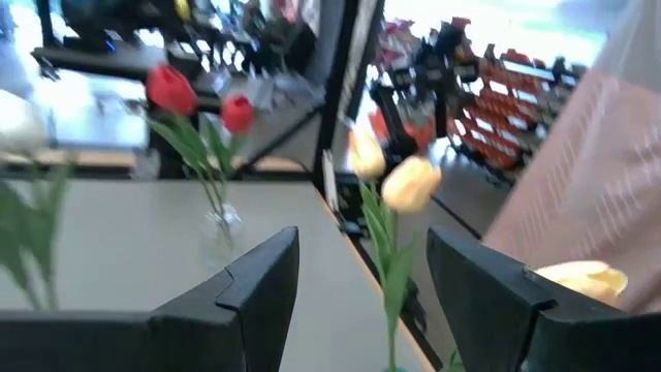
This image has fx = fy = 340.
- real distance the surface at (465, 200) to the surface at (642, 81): 1.7 m
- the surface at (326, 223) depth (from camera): 0.7 m
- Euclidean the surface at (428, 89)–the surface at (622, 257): 1.5 m
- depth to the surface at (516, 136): 3.5 m
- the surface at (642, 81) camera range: 1.5 m
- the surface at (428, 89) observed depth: 0.8 m
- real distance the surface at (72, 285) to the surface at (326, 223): 0.5 m
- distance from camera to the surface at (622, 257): 1.5 m
